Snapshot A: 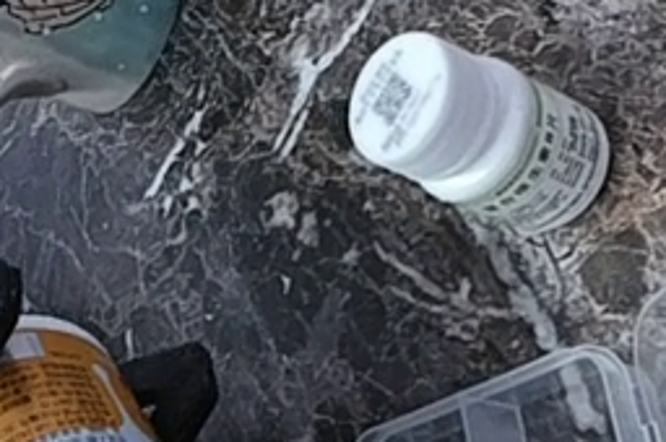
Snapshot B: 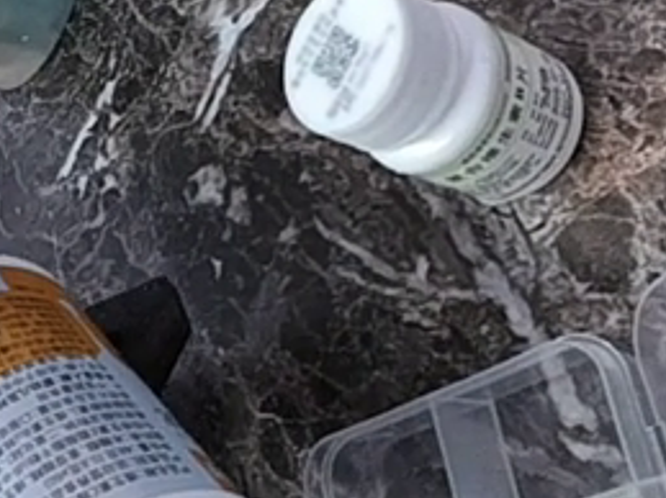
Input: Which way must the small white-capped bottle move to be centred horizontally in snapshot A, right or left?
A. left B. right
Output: A
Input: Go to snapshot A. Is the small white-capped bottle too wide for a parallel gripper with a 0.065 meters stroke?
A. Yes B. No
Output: B
